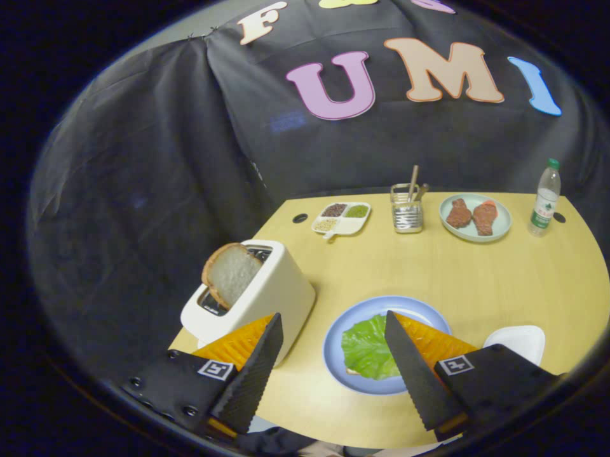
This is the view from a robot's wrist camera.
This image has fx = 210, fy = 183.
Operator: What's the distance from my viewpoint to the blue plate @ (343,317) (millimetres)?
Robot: Roughly 322 mm from the viewpoint.
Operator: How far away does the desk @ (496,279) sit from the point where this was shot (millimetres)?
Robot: About 267 mm.
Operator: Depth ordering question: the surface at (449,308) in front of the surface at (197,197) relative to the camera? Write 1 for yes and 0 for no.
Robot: 1
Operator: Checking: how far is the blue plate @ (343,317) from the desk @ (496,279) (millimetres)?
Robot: About 320 mm.
